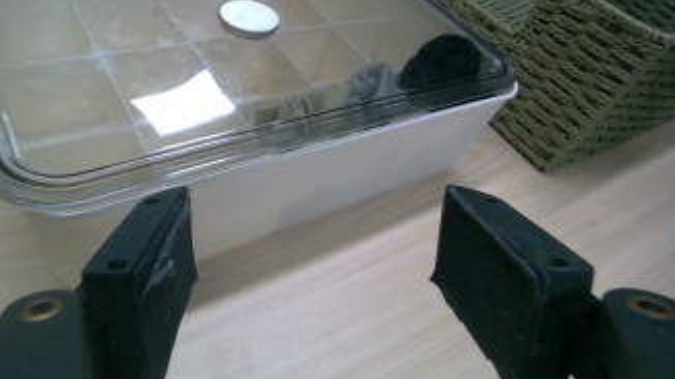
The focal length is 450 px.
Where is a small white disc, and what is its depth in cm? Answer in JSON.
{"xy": [249, 19], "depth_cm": 25.8}
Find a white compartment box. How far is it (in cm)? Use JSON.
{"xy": [123, 100], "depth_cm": 24.3}
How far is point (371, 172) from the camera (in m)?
0.261
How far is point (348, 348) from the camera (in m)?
0.228
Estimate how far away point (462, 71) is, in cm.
28.3
